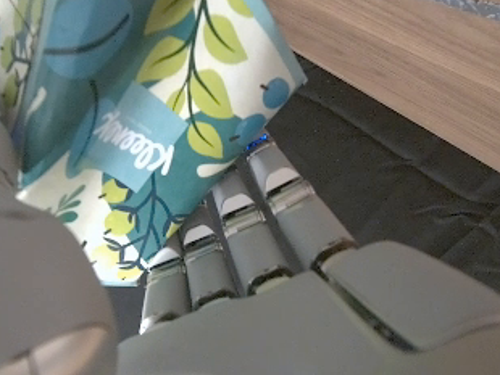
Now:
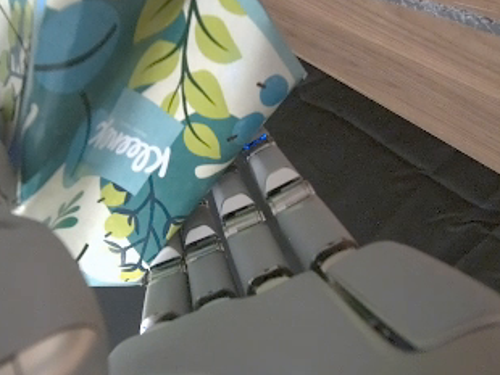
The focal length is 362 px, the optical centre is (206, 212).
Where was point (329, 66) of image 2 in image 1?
[315, 55]
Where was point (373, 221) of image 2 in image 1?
[361, 216]
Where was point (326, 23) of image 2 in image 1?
[310, 9]
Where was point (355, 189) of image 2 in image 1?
[341, 181]
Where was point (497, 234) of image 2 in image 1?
[483, 225]
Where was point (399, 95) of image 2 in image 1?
[385, 84]
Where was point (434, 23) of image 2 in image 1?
[418, 5]
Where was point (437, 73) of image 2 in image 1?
[423, 59]
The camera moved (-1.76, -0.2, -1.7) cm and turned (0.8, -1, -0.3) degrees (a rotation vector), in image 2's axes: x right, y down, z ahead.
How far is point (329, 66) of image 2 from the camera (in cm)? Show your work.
In image 1: (315, 55)
Lens distortion: small, but non-square pixels can throw off triangulation
Depth ≈ 65.3 cm
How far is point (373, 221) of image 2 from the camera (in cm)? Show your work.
In image 1: (361, 216)
Lens distortion: small
Without the rotation = (361, 216) rotated by (-0.8, 1, 0.3) degrees = (369, 222)
Parallax in x = 369 - 373 = -4 px, too small to triangulate
Depth ≈ 55.9 cm
